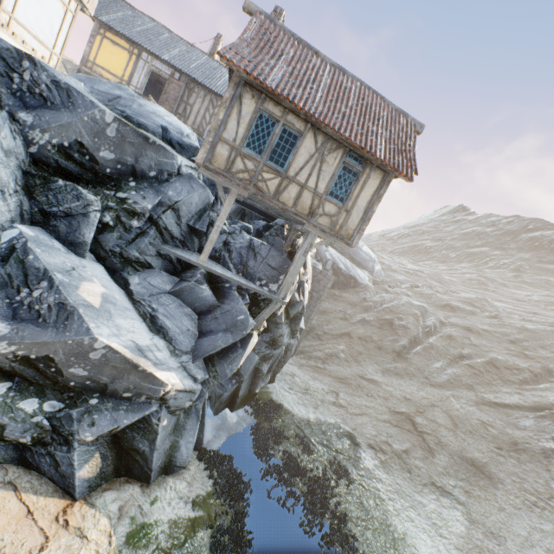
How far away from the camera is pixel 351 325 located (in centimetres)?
2967

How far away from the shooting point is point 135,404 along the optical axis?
7805mm

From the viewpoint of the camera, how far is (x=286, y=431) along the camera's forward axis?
1460 centimetres

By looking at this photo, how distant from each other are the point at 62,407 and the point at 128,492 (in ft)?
9.74

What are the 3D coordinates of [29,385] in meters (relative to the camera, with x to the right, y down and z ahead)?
(-5.92, 2.60, 6.63)

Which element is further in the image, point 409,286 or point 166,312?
point 409,286

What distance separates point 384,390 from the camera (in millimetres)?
21031

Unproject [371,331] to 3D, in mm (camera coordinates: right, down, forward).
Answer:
(9886, 5733, 28891)

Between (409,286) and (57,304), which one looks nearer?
(57,304)

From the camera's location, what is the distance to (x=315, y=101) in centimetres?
924

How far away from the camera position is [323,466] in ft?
43.1

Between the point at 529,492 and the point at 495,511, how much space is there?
289 cm

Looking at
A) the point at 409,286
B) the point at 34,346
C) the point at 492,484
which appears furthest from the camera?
the point at 409,286

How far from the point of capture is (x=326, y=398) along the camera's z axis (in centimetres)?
1870

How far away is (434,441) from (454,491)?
2995 millimetres

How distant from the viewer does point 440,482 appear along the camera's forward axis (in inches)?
562

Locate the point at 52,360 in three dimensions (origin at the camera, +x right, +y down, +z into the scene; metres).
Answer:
(-5.13, 1.91, 6.33)

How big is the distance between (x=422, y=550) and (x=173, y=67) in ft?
92.6

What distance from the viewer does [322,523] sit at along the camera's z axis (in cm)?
1012

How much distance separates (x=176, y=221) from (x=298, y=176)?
15.3 ft

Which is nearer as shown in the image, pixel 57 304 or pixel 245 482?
pixel 57 304

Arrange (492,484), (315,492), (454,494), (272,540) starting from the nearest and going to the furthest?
(272,540) → (315,492) → (454,494) → (492,484)

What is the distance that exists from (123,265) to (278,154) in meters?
6.32
